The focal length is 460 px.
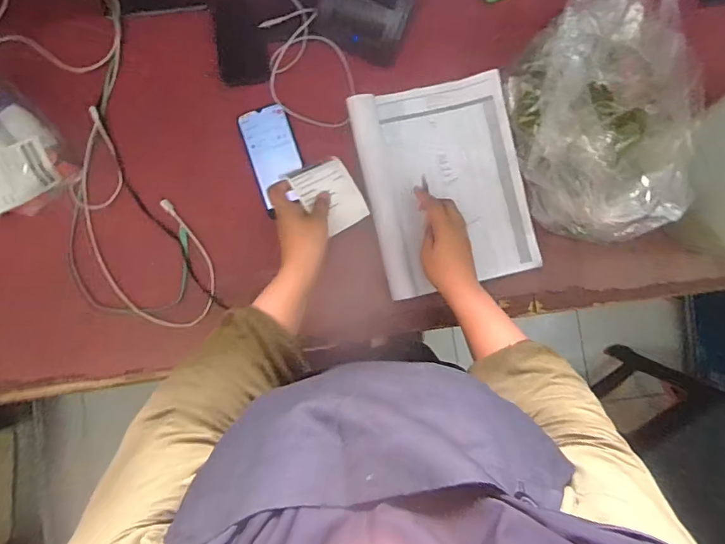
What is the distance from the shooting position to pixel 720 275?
0.689m

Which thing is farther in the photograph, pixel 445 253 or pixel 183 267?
pixel 183 267

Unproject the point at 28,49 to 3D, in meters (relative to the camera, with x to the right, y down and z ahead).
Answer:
(-0.474, -0.316, 0.653)

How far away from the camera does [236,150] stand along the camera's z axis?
70.3 cm

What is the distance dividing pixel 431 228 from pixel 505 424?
325 mm

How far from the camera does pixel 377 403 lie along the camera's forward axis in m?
0.324

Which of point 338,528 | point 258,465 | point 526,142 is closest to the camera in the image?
point 338,528

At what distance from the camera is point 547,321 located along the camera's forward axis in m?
1.473

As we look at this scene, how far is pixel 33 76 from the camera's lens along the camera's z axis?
0.652 m

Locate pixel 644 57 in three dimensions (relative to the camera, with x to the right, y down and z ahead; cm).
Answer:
(37.2, -28.3, 60.8)

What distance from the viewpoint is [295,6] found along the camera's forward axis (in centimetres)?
67.1

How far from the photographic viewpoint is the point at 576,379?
479 millimetres

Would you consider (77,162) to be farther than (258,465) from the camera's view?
Yes

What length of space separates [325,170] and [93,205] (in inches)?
14.58

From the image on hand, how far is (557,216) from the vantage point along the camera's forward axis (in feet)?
2.147

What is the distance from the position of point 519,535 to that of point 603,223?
416 mm

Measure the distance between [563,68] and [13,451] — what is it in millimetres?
1647

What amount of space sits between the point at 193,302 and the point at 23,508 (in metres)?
1.165

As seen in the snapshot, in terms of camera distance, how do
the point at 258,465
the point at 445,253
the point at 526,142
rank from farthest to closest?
the point at 526,142 → the point at 445,253 → the point at 258,465

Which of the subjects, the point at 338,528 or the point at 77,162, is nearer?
the point at 338,528

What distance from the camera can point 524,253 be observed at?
680 millimetres

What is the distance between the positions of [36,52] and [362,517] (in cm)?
75.8

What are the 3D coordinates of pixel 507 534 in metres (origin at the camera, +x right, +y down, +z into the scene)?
(0.077, 0.139, 0.245)
